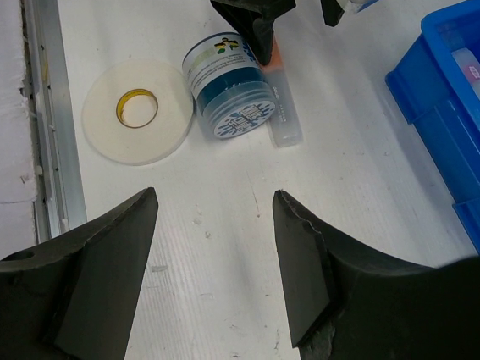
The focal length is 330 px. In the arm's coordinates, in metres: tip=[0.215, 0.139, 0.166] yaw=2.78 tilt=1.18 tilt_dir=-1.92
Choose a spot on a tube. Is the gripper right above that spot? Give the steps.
Tube: at (281, 114)
Spot straight below the gripper: (227, 230)
Offset right in the picture ≈ 0.051 m
Offset up in the picture ≈ 0.110 m
Picture right, in the arm's axes = (cos(yaw), sin(yaw)) = (cos(2.78), sin(2.78)) = (-0.935, 0.354)
Picture up, in the arm's axes = (-sin(yaw), cos(yaw)) = (-0.354, -0.935)
Move = offset right * picture right + offset up * picture up = 0.051 * (-0.935, 0.354) + 0.110 * (-0.354, -0.935) = (-0.087, -0.085) m
Target = tip + move = (0.215, 0.139) + (-0.087, -0.085) = (0.128, 0.054) m
Length of the move = sqrt((-0.087)^2 + (-0.085)^2) = 0.122 m
Lined up (within 0.02 m)? 0.122 >= 0.02, so no
